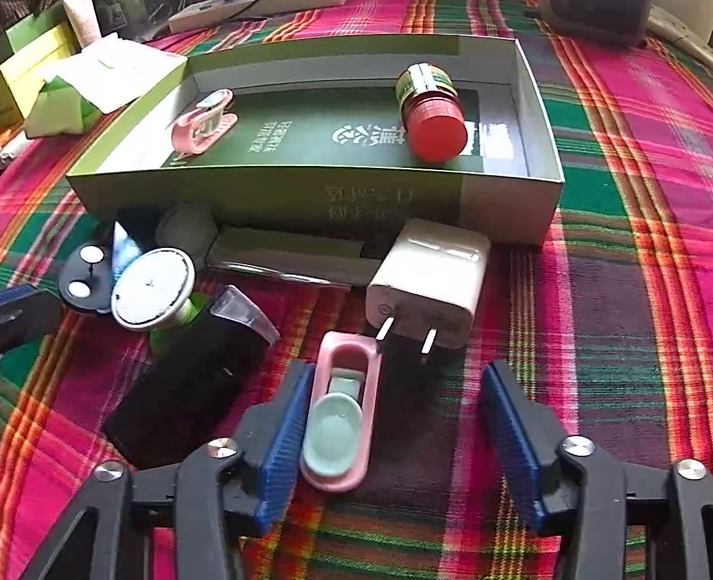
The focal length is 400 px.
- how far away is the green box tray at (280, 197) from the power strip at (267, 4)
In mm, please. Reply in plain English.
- Measured point to point, the power strip at (267, 4) and the green box tray at (280, 197) are 415 mm apart.
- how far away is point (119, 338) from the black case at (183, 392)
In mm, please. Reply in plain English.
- Measured point to point, the black case at (183, 392) and point (119, 338) are 66 mm apart.
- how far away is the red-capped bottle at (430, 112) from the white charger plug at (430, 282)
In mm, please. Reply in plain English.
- Measured point to point, the white charger plug at (430, 282) and the red-capped bottle at (430, 112) are 91 mm apart.
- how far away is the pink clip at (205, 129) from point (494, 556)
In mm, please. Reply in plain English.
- Measured point to point, point (494, 556) and the pink clip at (205, 129) are 251 mm apart.
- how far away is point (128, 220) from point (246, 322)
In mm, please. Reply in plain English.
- Measured point to point, point (246, 322) and point (128, 220) are 101 mm apart.
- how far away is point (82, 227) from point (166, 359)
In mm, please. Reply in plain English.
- Measured point to point, point (166, 359) and point (82, 227) are 155 mm apart.
